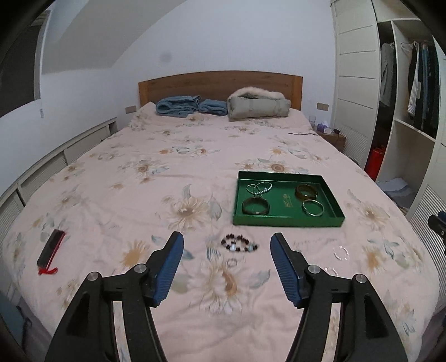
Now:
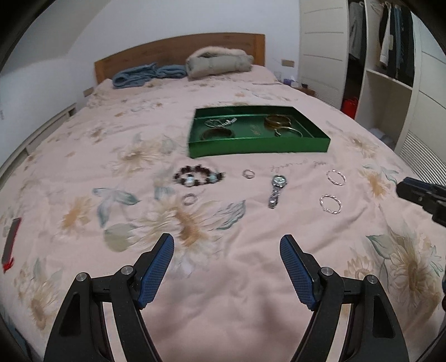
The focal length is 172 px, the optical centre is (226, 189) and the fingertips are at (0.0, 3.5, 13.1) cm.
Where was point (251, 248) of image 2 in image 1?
[269, 302]
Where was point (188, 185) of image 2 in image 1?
[232, 250]
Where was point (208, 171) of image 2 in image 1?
[247, 242]
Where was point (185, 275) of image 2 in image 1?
[227, 314]
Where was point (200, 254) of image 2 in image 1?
[237, 302]
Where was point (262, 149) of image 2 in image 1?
[289, 224]
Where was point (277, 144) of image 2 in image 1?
[301, 222]
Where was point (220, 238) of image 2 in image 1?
[251, 293]
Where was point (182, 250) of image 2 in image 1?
[225, 297]
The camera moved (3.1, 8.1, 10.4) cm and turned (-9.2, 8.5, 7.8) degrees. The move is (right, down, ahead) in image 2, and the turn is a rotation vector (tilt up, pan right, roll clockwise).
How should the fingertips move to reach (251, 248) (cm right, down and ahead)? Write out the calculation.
In image 1: (269, 302)
Lens distortion: too large to triangulate
Depth by eye ~ 18.4 cm
Right of the camera ~ 2.7 cm
Down from the camera ~ 6.6 cm
From the fingertips = (right, down, depth) - fingertips = (2.7, 6.6, 18.4) - (0.0, 3.5, 13.1) = (2.7, 3.1, 5.3) cm
Is that point where the fingertips would close? no
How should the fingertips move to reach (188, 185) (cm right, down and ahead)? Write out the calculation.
In image 1: (232, 250)
Lens distortion: too large to triangulate
Depth by eye ~ 26.1 cm
Right of the camera ~ -5.9 cm
Down from the camera ~ -0.7 cm
From the fingertips = (right, down, depth) - fingertips = (-5.9, -0.7, 26.1) - (0.0, 3.5, 13.1) = (-5.9, -4.2, 13.0) cm
Is that point where the fingertips would close? no
